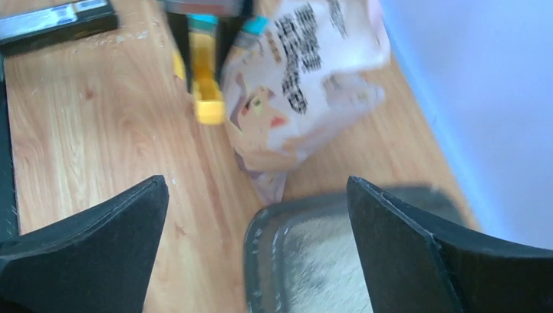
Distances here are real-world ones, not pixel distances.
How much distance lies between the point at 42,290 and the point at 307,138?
1.171 feet

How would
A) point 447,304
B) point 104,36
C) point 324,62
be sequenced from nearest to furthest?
1. point 447,304
2. point 324,62
3. point 104,36

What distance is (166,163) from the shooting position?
50.8cm

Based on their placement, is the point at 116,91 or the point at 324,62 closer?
the point at 324,62

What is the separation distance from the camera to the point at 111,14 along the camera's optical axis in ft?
1.73

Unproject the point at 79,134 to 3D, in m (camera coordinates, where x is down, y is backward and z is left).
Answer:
(-0.033, -0.487, 0.303)

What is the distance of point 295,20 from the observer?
42.1cm

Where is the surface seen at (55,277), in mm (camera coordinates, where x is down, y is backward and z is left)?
(26, -68, 47)

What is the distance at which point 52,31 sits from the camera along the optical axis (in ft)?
1.62

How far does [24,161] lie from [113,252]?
1.577 ft

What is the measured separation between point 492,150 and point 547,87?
0.14 metres

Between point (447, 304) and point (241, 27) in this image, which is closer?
point (447, 304)

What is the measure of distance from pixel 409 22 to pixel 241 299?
0.62 m

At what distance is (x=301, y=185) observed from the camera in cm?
55.4

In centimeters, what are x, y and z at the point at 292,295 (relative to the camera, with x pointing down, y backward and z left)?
(20.2, -48.5, -2.3)

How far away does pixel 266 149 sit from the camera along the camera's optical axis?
43.7cm

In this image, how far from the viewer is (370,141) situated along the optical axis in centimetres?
61.6

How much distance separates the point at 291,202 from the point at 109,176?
27.4cm

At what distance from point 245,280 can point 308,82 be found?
25.7 centimetres

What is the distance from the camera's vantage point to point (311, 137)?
40.7cm

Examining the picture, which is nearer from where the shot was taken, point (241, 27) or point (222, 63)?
point (241, 27)

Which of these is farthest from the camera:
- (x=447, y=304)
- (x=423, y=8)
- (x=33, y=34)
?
(x=423, y=8)

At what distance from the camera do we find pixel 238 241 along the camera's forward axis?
49.8 cm
